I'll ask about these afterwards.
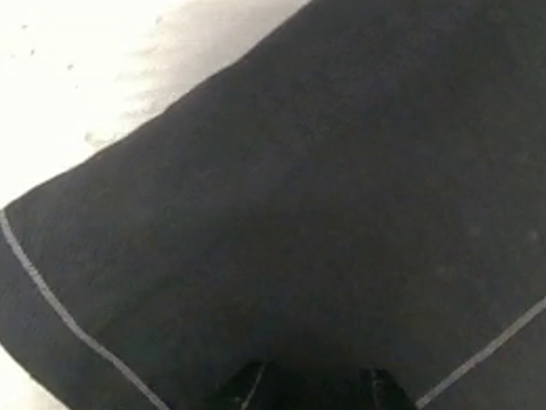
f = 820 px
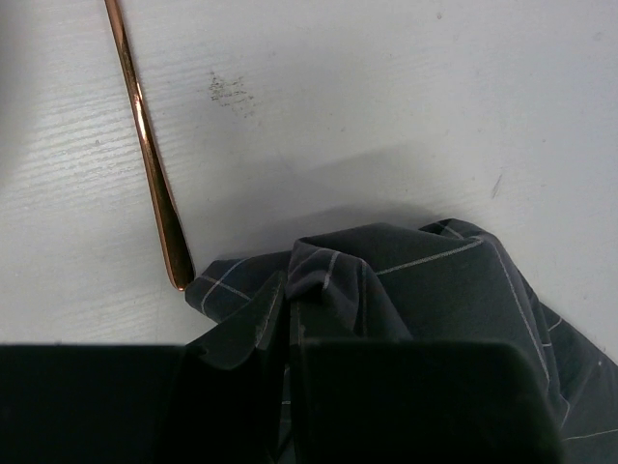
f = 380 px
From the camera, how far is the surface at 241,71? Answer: The surface at 241,71 sits 0.159 meters from the camera.
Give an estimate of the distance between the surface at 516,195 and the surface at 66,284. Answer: Straight-line distance, the surface at 516,195 to the surface at 66,284: 0.232 meters.
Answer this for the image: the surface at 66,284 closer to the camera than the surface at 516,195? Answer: Yes.
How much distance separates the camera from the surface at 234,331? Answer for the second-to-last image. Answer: The photo places the surface at 234,331 at a depth of 0.141 meters.
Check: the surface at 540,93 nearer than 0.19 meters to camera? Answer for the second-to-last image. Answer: Yes.
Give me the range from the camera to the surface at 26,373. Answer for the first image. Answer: The range from the camera to the surface at 26,373 is 0.141 meters.
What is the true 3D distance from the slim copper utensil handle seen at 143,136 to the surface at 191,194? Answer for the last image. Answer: Between the slim copper utensil handle seen at 143,136 and the surface at 191,194, the distance is 0.031 meters.
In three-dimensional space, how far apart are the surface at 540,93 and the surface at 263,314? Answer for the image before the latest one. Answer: Measured point to point, the surface at 540,93 and the surface at 263,314 are 0.061 meters apart.
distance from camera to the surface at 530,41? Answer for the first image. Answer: Seen from the camera, the surface at 530,41 lies at a depth of 0.140 meters.
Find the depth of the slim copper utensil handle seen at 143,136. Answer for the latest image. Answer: Measured from the camera, the slim copper utensil handle seen at 143,136 is 0.155 meters away.
